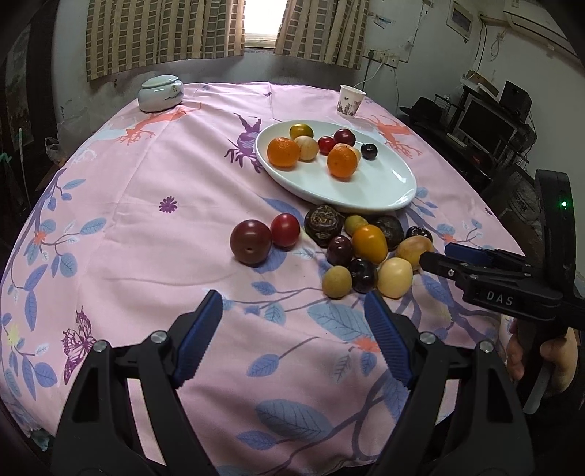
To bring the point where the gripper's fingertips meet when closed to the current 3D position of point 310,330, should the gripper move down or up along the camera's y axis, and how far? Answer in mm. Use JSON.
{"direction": "down", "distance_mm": 46}

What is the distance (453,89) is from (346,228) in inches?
66.90

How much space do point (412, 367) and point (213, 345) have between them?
0.462 ft

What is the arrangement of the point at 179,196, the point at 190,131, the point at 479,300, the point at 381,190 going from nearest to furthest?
the point at 479,300, the point at 179,196, the point at 381,190, the point at 190,131

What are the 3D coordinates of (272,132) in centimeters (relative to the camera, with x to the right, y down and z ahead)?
(-3.2, -16.6, 34.8)

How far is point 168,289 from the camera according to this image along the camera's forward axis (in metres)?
0.174

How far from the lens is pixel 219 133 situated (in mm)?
368

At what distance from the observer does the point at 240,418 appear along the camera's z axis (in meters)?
0.108

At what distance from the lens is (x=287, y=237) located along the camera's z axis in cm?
21.7

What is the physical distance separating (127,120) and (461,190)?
80.5 cm

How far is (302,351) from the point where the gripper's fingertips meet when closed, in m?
0.056

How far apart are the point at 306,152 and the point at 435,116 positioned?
125.4cm

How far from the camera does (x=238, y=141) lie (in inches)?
14.51

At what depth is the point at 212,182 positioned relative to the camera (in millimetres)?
281

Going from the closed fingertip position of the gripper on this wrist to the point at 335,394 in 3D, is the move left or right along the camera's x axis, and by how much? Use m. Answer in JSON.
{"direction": "right", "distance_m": 0.031}

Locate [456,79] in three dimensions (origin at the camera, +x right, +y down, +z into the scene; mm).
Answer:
(1169, -1091, 994)

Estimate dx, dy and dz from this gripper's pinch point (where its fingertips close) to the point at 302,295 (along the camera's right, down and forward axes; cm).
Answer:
(0.9, 2.1, 6.4)

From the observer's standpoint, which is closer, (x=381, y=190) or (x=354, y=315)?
(x=354, y=315)

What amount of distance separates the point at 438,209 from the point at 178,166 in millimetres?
427

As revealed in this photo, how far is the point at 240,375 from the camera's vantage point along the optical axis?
0.135m

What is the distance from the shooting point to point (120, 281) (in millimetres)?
166

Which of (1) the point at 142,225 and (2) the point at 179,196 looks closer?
(1) the point at 142,225

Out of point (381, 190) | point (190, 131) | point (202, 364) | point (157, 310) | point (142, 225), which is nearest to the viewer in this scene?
point (202, 364)

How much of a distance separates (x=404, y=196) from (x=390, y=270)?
150 millimetres

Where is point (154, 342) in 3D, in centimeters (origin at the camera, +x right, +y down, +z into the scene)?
(-5.2, 4.1, 6.6)

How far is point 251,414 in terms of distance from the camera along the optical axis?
0.111 meters

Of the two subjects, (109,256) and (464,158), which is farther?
(464,158)
